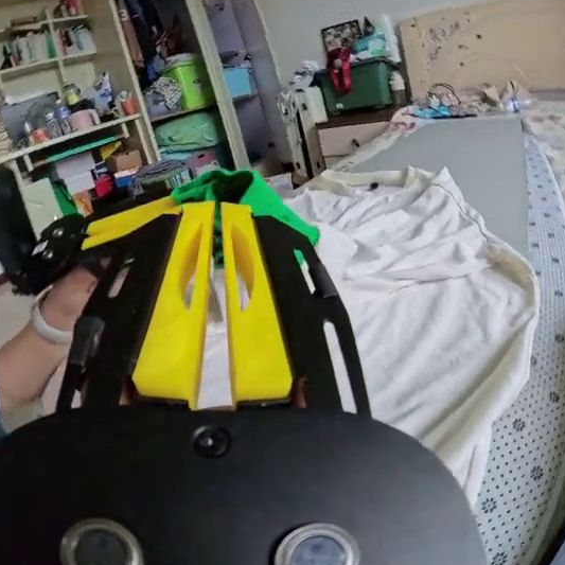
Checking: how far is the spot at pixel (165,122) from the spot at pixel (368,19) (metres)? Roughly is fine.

2.1 meters.

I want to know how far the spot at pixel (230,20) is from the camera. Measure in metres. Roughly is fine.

2.4 meters.

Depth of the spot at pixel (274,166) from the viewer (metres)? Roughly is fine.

3.3 meters.

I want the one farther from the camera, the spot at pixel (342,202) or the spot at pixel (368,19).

The spot at pixel (368,19).

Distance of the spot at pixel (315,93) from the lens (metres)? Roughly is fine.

2.2 meters.

